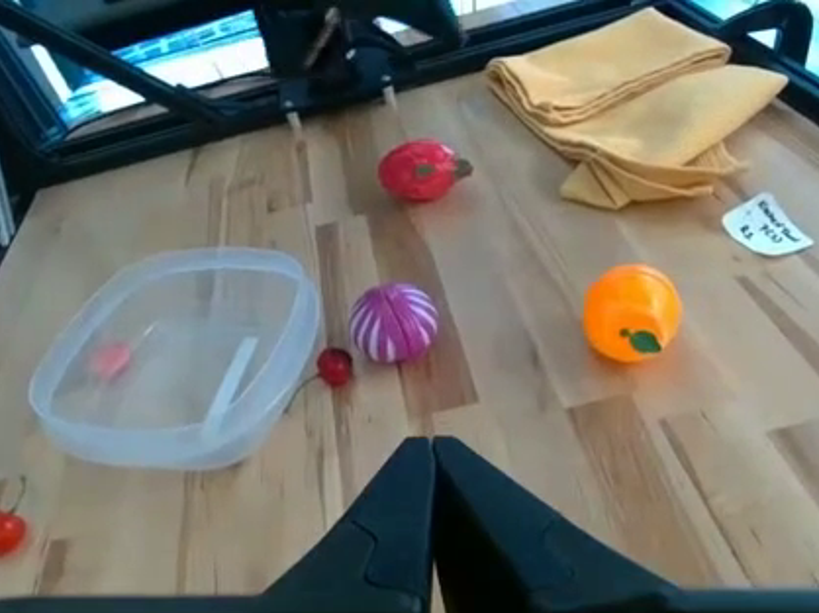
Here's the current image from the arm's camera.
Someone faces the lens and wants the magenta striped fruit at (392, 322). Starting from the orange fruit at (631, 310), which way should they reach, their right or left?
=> Right
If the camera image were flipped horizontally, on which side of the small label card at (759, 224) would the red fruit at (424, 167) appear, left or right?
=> Right
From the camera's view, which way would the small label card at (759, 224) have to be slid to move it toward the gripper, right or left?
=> Left
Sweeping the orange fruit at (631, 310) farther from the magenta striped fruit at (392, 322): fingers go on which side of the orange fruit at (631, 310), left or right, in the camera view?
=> Left
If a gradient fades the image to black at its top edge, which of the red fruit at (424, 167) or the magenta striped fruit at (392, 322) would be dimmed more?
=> The red fruit
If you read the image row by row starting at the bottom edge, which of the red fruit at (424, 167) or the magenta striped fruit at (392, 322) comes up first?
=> The magenta striped fruit
